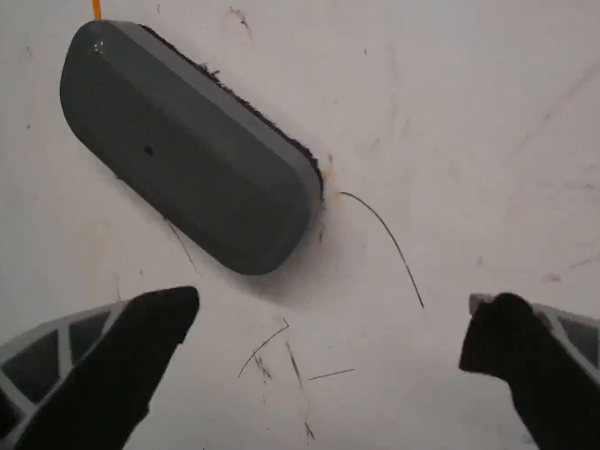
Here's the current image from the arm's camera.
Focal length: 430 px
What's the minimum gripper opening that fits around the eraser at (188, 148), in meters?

0.06

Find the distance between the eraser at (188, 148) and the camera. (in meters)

0.16

